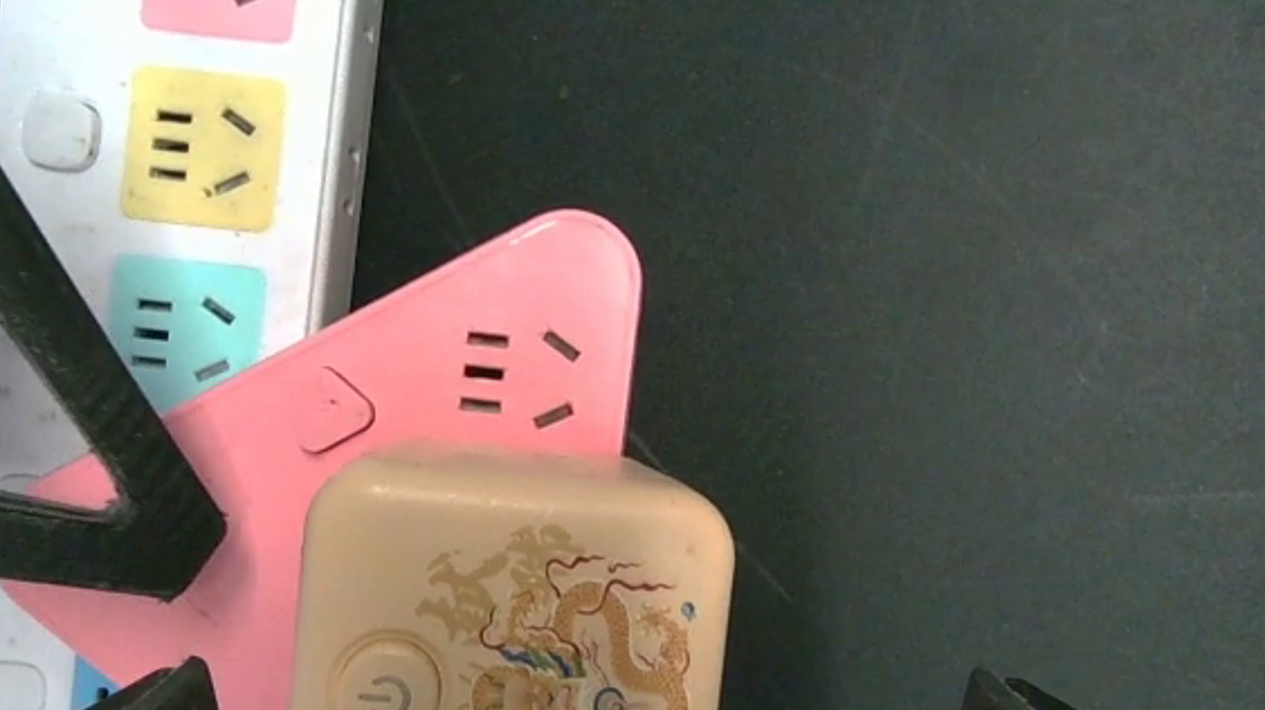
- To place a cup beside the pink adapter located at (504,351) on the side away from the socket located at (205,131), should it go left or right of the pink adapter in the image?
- Right
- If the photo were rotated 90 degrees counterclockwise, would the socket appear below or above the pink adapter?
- Below
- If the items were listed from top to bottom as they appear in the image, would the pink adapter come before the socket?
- No
